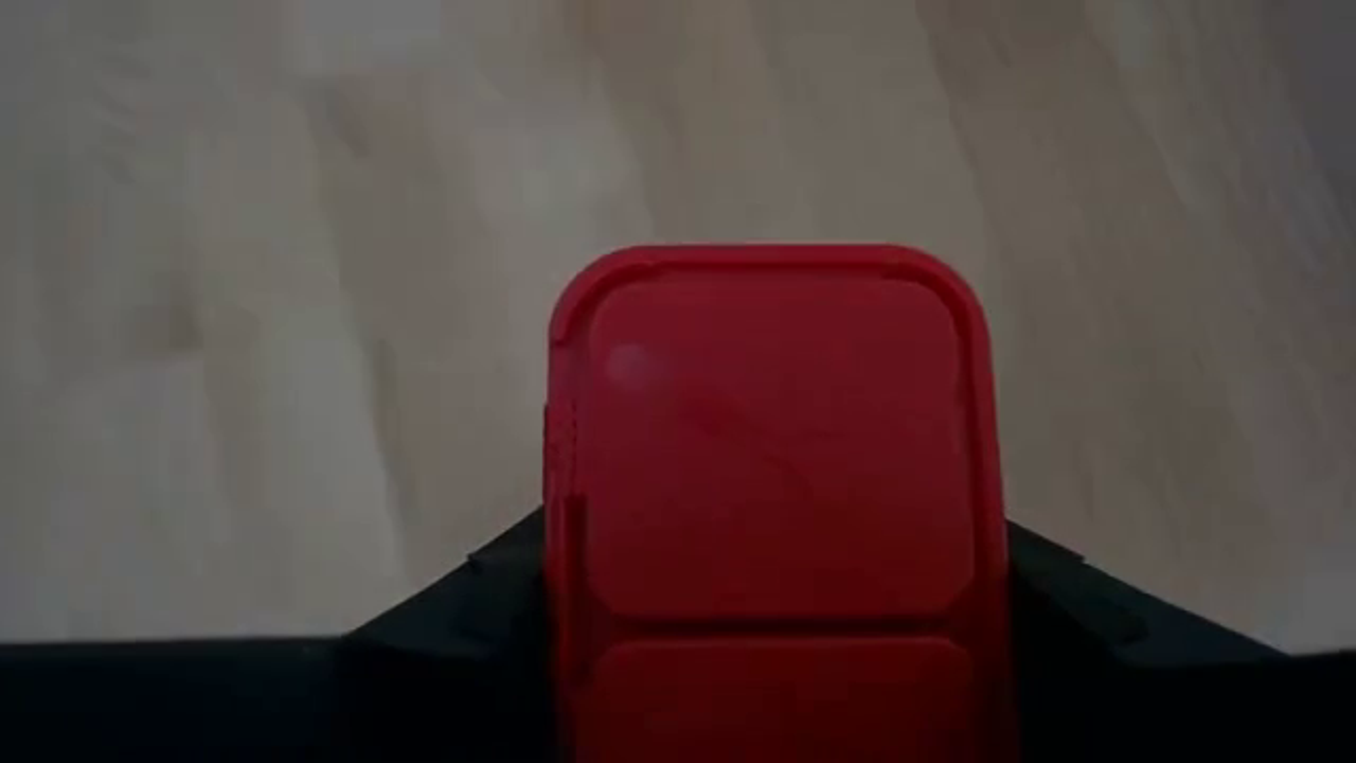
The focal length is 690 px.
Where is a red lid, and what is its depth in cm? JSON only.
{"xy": [774, 511], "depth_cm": 7.0}
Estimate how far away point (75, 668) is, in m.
0.036
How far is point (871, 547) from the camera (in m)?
0.069
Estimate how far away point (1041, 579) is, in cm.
6.9
